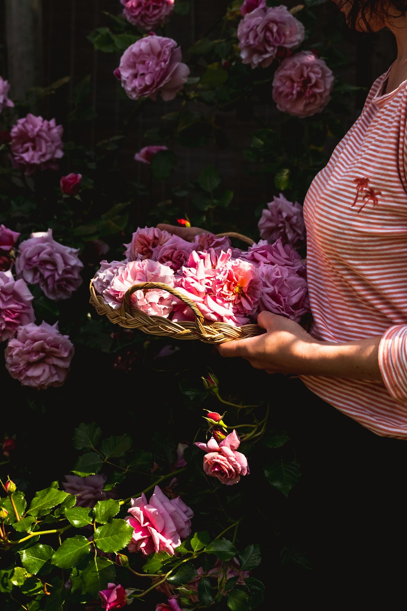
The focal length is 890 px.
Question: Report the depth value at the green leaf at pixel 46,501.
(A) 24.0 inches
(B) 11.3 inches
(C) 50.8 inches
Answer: (C) 50.8 inches

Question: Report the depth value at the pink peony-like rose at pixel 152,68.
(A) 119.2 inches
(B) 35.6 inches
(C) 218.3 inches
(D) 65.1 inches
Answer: (D) 65.1 inches

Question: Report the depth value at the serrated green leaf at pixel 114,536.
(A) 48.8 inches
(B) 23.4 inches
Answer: (A) 48.8 inches

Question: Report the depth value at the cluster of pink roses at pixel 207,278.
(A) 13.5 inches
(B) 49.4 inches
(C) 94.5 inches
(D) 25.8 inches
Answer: (B) 49.4 inches

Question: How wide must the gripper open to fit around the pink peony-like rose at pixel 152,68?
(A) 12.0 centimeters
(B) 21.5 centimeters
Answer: (A) 12.0 centimeters

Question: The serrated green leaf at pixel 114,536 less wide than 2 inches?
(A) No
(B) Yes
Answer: (B) Yes

